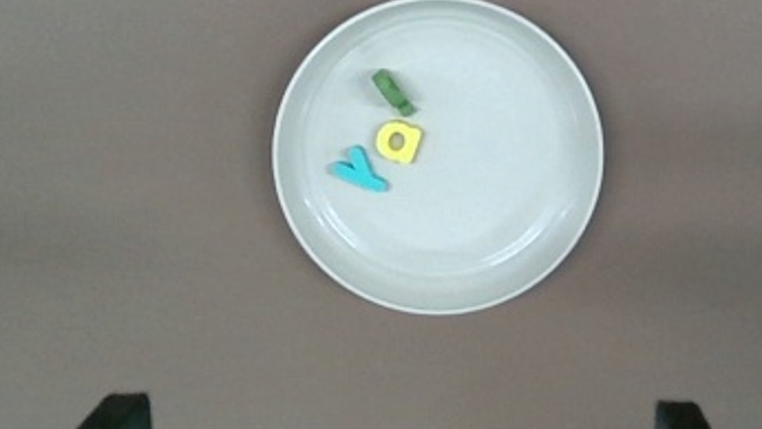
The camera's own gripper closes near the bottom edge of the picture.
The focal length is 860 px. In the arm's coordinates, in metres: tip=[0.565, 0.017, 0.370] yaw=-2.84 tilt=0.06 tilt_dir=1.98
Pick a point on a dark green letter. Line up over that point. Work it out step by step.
Dark green letter: at (392, 93)
Spot straight below the gripper: (439, 100)
Offset right in the picture ~ -0.029 m
Offset up in the picture ~ 0.006 m
Picture right, in the arm's axes = (cos(yaw), sin(yaw)) = (cos(-2.84), sin(-2.84)) = (-0.955, -0.297)
Picture up, in the arm's axes = (-sin(yaw), cos(yaw)) = (0.297, -0.955)
Move = offset right * picture right + offset up * picture up = -0.029 * (-0.955, -0.297) + 0.006 * (0.297, -0.955) = (0.029, 0.003) m
Goal = tip + move = (0.565, 0.017) + (0.029, 0.003) = (0.594, 0.020) m
Length of the move = sqrt(0.029**2 + 0.003**2) = 0.029 m
Already lined up (within 0.02 m)? 0.029 >= 0.02, so no
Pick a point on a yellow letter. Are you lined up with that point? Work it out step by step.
Yellow letter: at (400, 142)
Spot straight below the gripper: (439, 100)
Offset right in the picture ~ -0.025 m
Offset up in the picture ~ -0.026 m
Picture right, in the arm's axes = (cos(yaw), sin(yaw)) = (cos(-2.84), sin(-2.84)) = (-0.955, -0.297)
Picture up, in the arm's axes = (-sin(yaw), cos(yaw)) = (0.297, -0.955)
Move = offset right * picture right + offset up * picture up = -0.025 * (-0.955, -0.297) + (-0.026) * (0.297, -0.955) = (0.016, 0.032) m
Goal = tip + move = (0.565, 0.017) + (0.016, 0.032) = (0.581, 0.049) m
Length of the move = sqrt(0.016**2 + 0.032**2) = 0.036 m
Lined up (within 0.02 m)? 0.036 >= 0.02, so no
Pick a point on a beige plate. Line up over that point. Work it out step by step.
Beige plate: at (517, 215)
Spot straight below the gripper: (439, 100)
Offset right in the picture ~ 0.048 m
Offset up in the picture ~ -0.075 m
Picture right, in the arm's axes = (cos(yaw), sin(yaw)) = (cos(-2.84), sin(-2.84)) = (-0.955, -0.297)
Picture up, in the arm's axes = (-sin(yaw), cos(yaw)) = (0.297, -0.955)
Move = offset right * picture right + offset up * picture up = 0.048 * (-0.955, -0.297) + (-0.075) * (0.297, -0.955) = (-0.068, 0.057) m
Goal = tip + move = (0.565, 0.017) + (-0.068, 0.057) = (0.497, 0.074) m
Length of the move = sqrt((-0.068)**2 + 0.057**2) = 0.089 m
Already lined up (within 0.02 m)? 0.089 >= 0.02, so no
